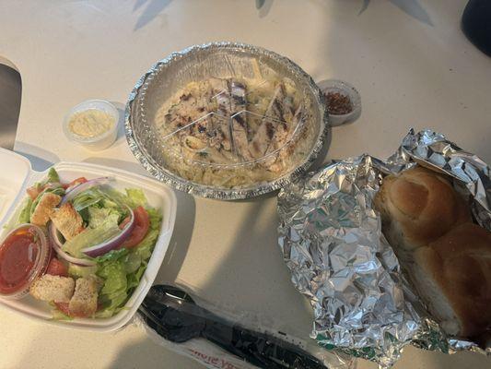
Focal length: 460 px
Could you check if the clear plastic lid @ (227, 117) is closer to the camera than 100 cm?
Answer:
Yes
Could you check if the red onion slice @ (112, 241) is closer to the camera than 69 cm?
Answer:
Yes
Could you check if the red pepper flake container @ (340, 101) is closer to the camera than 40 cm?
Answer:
No
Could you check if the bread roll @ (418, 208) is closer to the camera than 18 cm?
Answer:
No
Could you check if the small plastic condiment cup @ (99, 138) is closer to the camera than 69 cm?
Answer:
Yes
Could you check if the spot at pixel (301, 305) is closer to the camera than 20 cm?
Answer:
No
